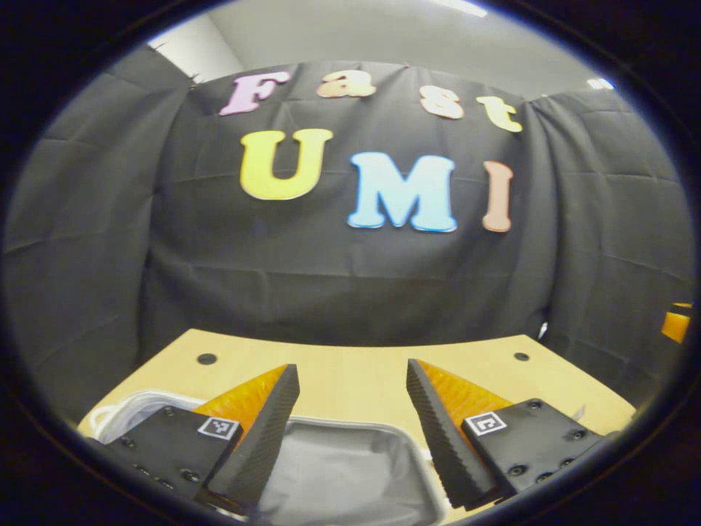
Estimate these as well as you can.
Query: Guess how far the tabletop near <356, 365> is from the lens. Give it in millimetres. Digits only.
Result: 535
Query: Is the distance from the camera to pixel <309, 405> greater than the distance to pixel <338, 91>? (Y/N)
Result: N
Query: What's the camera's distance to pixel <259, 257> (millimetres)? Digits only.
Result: 845
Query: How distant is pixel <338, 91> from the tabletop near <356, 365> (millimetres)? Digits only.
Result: 1222
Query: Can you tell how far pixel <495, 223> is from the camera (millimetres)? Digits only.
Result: 864
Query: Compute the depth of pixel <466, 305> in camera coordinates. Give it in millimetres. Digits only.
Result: 892
